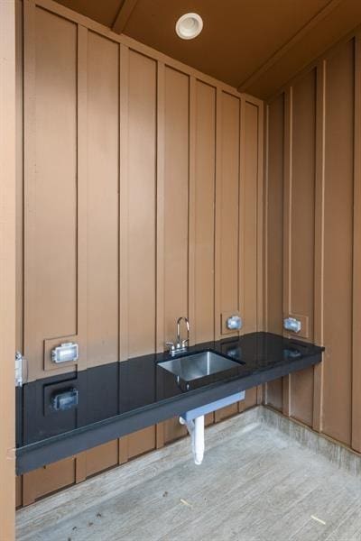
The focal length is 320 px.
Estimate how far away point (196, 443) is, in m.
1.944
